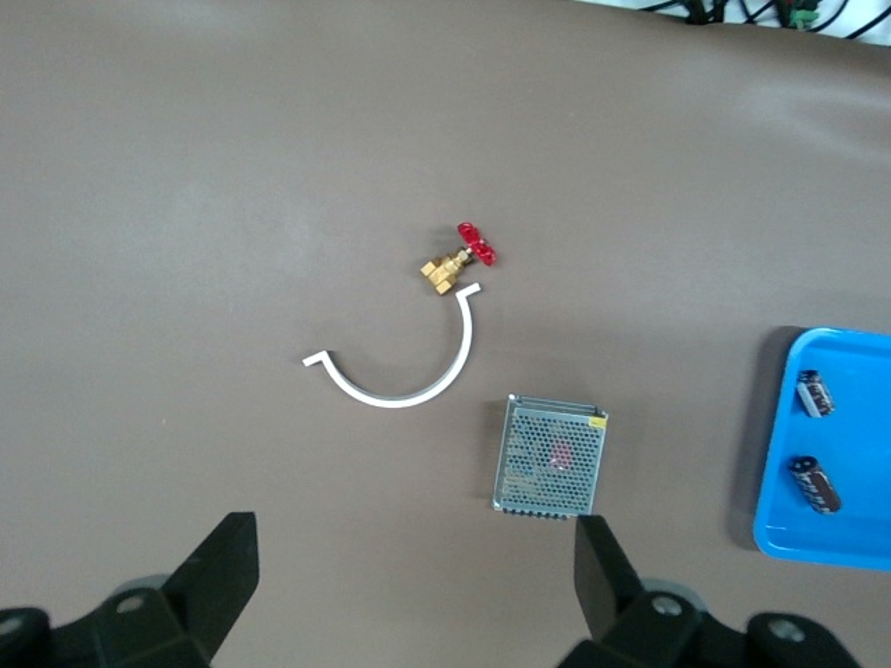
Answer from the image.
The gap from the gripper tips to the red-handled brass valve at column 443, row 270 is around 0.41 m.
